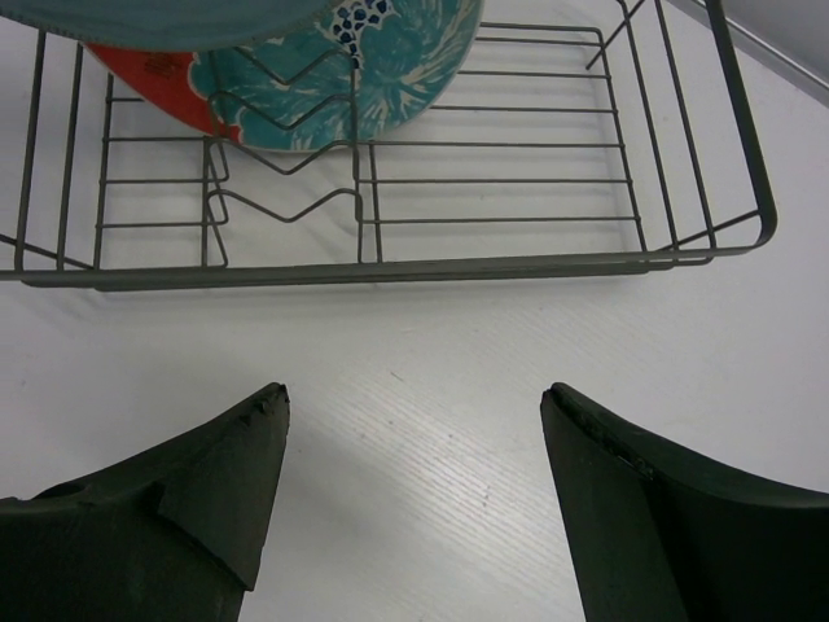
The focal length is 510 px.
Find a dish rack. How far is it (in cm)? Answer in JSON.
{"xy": [551, 165], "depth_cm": 38.7}
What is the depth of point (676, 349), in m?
0.367
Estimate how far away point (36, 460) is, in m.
0.287
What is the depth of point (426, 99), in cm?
32.1
